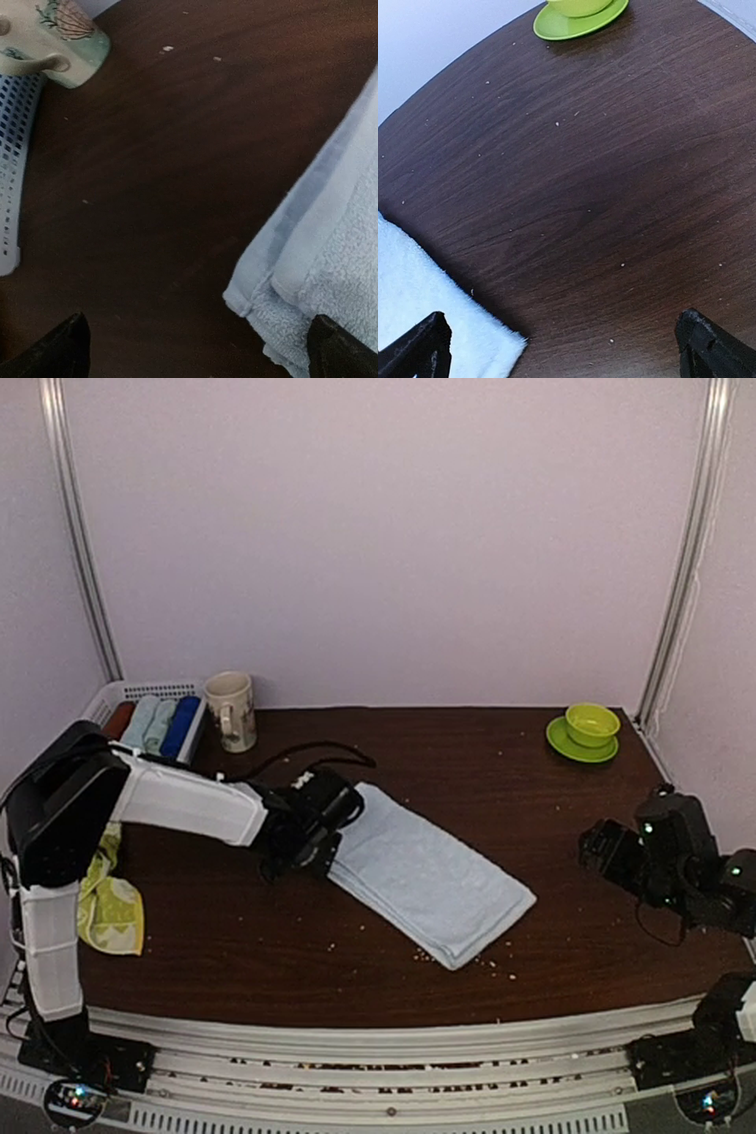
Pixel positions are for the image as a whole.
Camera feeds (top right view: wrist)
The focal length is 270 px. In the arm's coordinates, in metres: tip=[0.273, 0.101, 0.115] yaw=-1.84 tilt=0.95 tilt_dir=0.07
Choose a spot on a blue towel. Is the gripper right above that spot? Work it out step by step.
Blue towel: at (414, 312)
Spot straight below the gripper: (625, 317)
Offset right in the picture ≈ -0.237 m
Offset up in the picture ≈ -0.007 m
Picture right, in the arm's axes = (cos(yaw), sin(yaw)) = (cos(-1.84), sin(-1.84)) = (-0.266, -0.964)
Picture up, in the arm's axes = (-sin(yaw), cos(yaw)) = (0.964, -0.266)
Move = offset right × picture right + offset up × picture up = -0.237 × (-0.266, -0.964) + (-0.007) × (0.964, -0.266) = (0.056, 0.230) m
Target = tip + move = (0.273, 0.101) + (0.056, 0.230) = (0.329, 0.331) m
Distance to move = √(0.056² + 0.230²) = 0.237 m
Lined up (within 0.02 m)? 0.237 ≥ 0.02, so no
